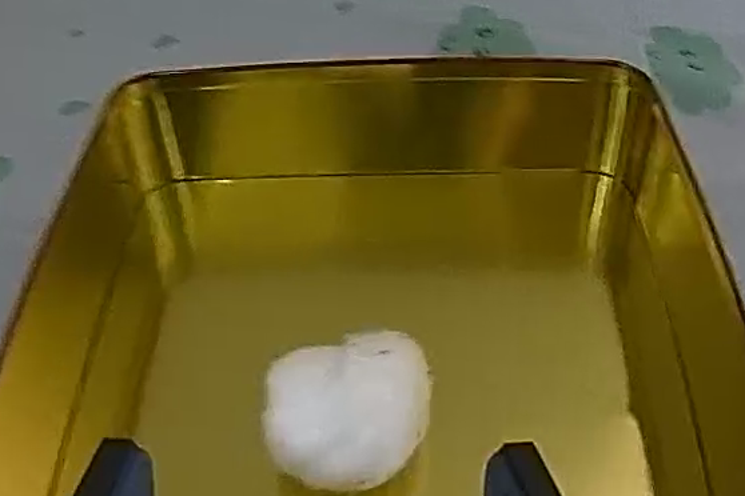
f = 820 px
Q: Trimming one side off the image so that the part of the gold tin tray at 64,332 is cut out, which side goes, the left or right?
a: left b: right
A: a
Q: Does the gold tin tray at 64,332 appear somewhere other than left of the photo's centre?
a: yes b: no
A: b
